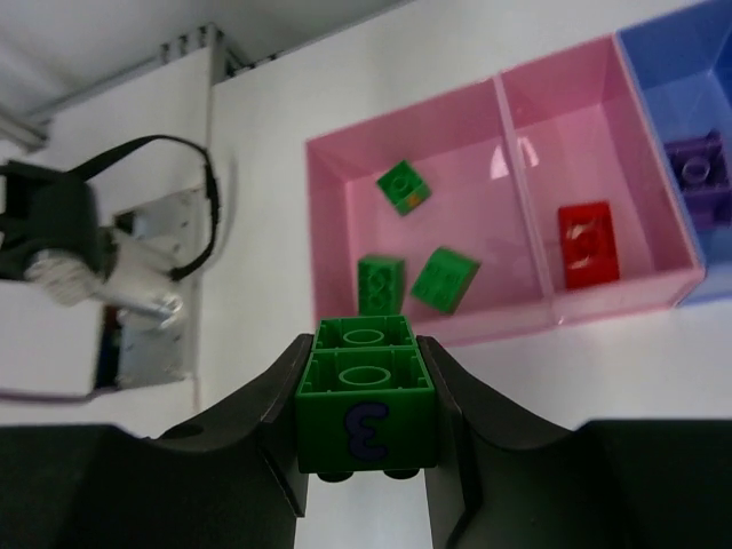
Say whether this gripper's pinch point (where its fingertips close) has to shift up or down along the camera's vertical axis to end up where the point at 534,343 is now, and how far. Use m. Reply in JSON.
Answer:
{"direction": "down", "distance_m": 0.023}

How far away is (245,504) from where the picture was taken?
0.201ft

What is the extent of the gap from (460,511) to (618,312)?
0.850 ft

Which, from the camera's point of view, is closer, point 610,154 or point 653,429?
point 653,429

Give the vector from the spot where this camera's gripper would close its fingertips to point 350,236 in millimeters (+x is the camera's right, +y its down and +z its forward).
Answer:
(-18, -59, 240)

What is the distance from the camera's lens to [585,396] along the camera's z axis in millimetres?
291

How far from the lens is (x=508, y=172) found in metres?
0.353

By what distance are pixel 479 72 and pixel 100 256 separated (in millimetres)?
352

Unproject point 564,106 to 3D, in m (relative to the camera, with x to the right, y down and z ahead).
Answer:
(0.145, -0.132, 0.340)

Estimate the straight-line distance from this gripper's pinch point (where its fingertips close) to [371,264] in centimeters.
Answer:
19.3

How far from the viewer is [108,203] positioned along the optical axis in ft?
1.709

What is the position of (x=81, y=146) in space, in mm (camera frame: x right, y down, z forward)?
(-378, -172, 576)

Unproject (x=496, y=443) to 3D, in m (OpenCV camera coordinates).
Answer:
(0.017, 0.022, 0.061)

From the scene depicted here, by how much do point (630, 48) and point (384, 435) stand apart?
0.316 metres

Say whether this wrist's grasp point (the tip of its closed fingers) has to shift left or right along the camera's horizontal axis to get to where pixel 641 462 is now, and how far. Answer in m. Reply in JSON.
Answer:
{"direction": "right", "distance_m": 0.022}

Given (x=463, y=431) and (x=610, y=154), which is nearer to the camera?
(x=463, y=431)

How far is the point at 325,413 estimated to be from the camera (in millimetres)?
97

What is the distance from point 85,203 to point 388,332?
0.998ft

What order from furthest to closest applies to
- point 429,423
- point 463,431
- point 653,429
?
point 429,423, point 463,431, point 653,429

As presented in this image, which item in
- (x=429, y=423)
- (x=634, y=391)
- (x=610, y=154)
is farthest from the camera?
(x=610, y=154)

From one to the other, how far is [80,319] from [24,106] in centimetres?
43.5

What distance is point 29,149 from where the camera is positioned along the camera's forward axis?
0.602 meters

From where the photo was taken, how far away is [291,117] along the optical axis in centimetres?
46.3

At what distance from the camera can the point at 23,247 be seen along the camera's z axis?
30.3cm

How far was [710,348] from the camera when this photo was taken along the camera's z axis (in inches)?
10.77

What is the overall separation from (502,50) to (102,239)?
37.3 cm

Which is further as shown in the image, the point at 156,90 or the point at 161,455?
the point at 156,90
